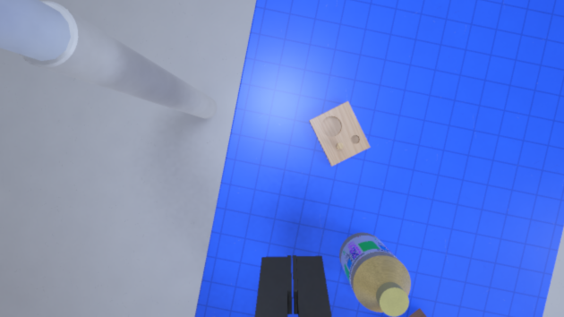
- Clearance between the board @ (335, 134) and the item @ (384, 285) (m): 0.104
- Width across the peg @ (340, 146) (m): 0.009
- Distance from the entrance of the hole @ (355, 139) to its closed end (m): 0.006
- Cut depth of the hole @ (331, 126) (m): 0.007
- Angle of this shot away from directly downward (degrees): 3
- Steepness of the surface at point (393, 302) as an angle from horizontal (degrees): 0
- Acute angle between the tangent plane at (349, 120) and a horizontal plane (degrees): 0
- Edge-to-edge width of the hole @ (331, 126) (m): 0.029
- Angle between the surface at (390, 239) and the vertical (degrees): 90
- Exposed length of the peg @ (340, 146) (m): 0.009
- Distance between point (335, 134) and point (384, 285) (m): 0.206
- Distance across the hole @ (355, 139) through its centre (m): 0.012
